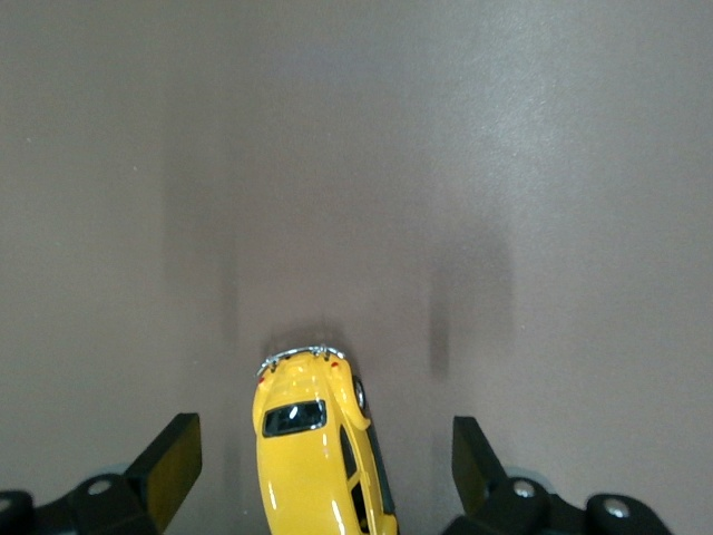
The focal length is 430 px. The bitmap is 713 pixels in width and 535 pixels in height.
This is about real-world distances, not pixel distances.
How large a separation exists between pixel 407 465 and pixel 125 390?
0.138 metres

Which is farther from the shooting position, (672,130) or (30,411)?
(30,411)

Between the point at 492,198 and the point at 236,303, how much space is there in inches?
4.77

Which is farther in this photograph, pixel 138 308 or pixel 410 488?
pixel 138 308

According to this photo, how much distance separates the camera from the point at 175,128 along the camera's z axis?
0.203 metres

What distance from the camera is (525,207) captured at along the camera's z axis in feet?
0.572

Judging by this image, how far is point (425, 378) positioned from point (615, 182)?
109 mm

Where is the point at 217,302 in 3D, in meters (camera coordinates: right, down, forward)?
(-0.065, 0.015, 0.199)

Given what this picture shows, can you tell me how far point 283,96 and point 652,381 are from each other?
19.3 cm

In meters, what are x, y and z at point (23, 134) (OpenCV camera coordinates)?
(-0.172, -0.069, 0.219)

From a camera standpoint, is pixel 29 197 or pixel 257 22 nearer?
pixel 257 22

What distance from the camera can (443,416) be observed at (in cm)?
18.0

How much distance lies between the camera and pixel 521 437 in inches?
6.85

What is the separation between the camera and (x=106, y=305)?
0.209 m

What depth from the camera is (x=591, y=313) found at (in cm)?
17.0

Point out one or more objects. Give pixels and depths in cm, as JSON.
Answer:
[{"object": "glossy yellow beetle car", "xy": [316, 457], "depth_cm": 15.5}]

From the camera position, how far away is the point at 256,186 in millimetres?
196

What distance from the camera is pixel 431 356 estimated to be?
181 mm
